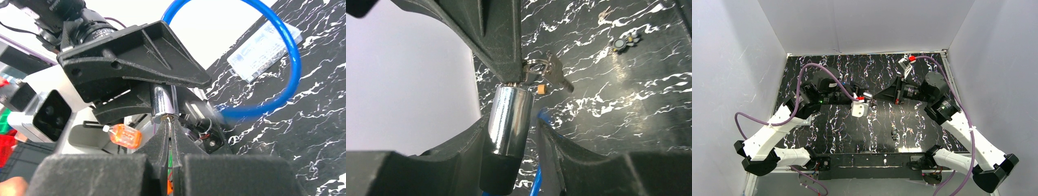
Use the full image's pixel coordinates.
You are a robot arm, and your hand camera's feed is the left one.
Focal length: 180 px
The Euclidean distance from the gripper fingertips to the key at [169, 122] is 0.6 in.
